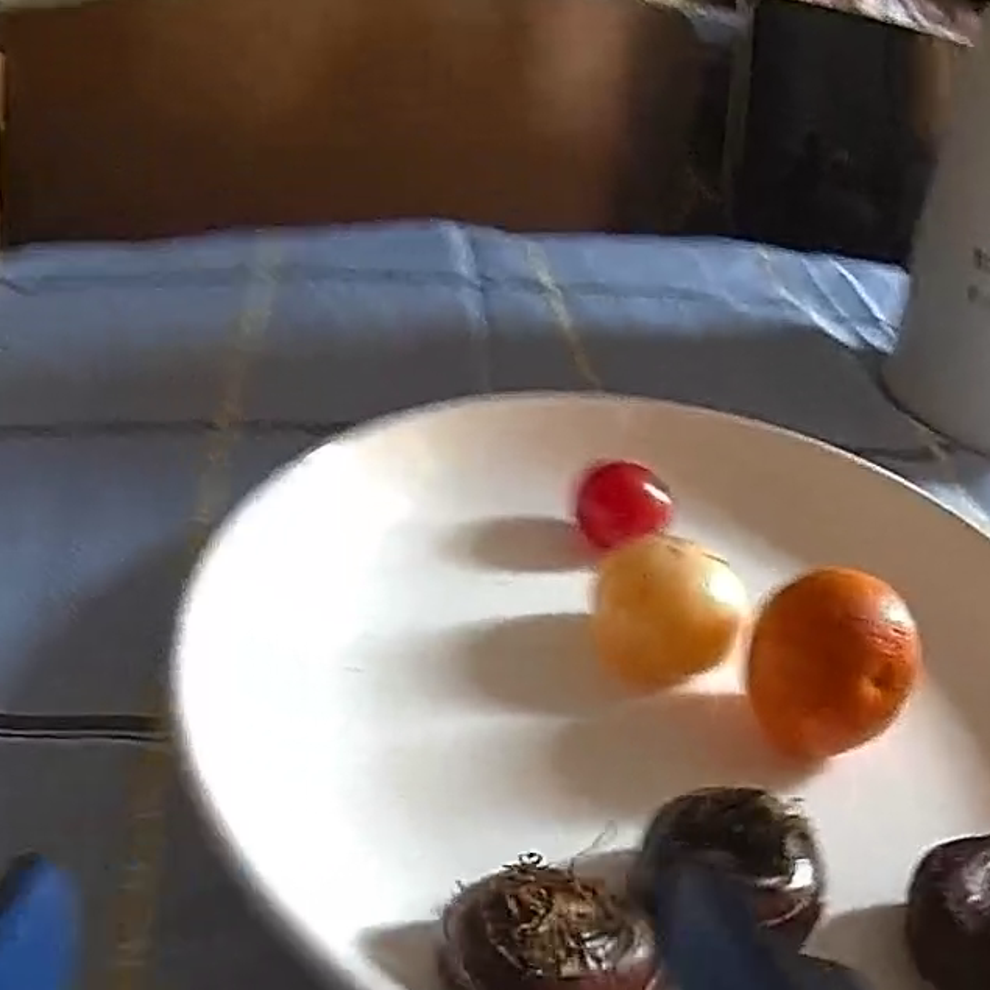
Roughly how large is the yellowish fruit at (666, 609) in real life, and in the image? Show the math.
Physical size ≈ 3.9 cm
Edges: (638, 540), (694, 675)
Size in pixels = sqrt((694 - 638)^2 + (675 - 540)^2) = 146 px
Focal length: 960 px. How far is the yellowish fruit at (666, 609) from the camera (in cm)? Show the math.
Depth = focal length * physical size / size in pixels = 960 * 3.9 / 146 = 25.6 cm
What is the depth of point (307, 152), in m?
1.01
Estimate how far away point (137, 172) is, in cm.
100.5
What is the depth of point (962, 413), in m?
0.39
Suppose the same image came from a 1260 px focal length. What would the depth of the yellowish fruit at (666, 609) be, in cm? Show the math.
Depth = focal length * physical size / size in pixels = 1260 * 3.9 / 146 = 33.7 cm
